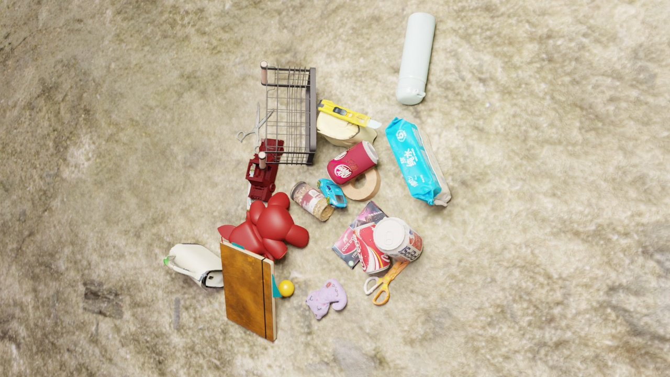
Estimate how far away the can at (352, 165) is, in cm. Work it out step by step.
Edge pixels: (330, 176), (375, 149)
True span parallel to the image plane ~ 12.2 cm
Apparent span = sqrt((375 - 330)**2 + (176 - 149)**2) = 52 px
Focal length ~ 480 px
Depth = focal length * true span / apparent span = 480 * 12.2 / 52 = 112.6 cm
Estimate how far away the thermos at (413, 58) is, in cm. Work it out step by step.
Edge pixels: (422, 12), (409, 105)
True span parallel to the image plane ~ 21.9 cm
Apparent span = sqrt((422 - 409)**2 + (105 - 12)**2) = 94 px
Depth = focal length * true span / apparent span = 480 * 21.9 / 94 = 111.8 cm
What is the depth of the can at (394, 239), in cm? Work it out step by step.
Edge pixels: (373, 239), (421, 239)
True span parallel to the image plane ~ 10.3 cm
Apparent span = 421 - 373 = 48 px
Depth = focal length * true span / apparent span = 480 * 10.3 / 48 = 103.0 cm
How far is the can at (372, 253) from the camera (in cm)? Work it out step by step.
Edge pixels: (362, 224), (379, 272)
True span parallel to the image plane ~ 11.2 cm
Apparent span = sqrt((379 - 362)**2 + (272 - 224)**2) = 51 px
Depth = focal length * true span / apparent span = 480 * 11.2 / 51 = 105.4 cm
